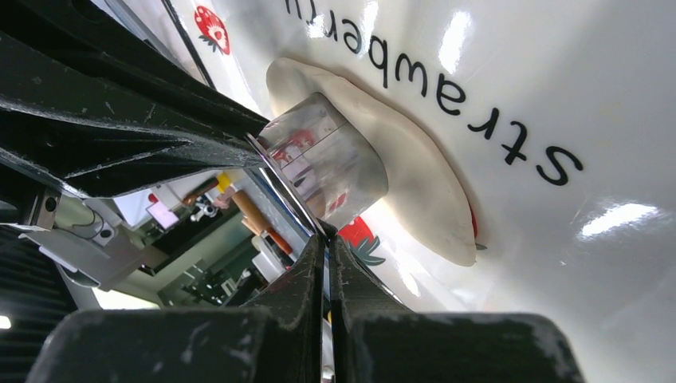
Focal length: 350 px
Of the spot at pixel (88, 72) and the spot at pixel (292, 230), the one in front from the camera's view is the spot at pixel (88, 72).
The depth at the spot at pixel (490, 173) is 9.4 cm.
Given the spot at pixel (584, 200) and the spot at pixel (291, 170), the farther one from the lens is the spot at pixel (291, 170).
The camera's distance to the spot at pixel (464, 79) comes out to 8.1 cm.
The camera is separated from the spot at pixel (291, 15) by 12.6 cm.
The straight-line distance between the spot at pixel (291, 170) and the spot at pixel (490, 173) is 6.5 cm.
